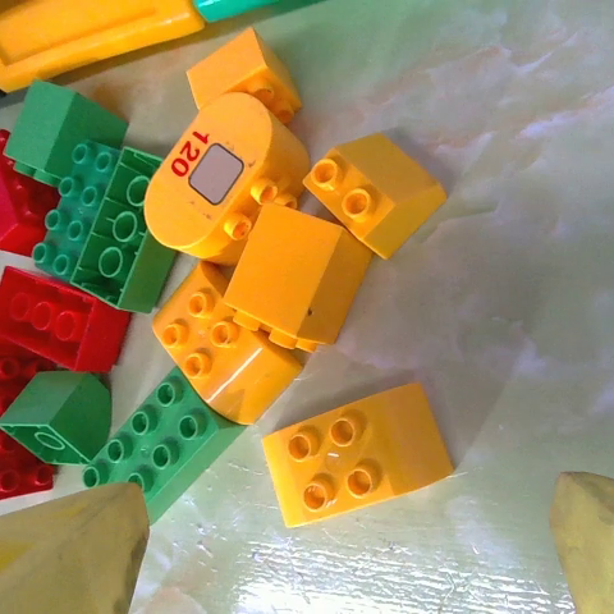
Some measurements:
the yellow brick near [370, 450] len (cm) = 5.9
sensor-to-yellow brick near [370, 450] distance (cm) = 15.6
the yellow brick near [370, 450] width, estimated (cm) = 3.1
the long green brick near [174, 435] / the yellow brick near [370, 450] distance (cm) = 7.7
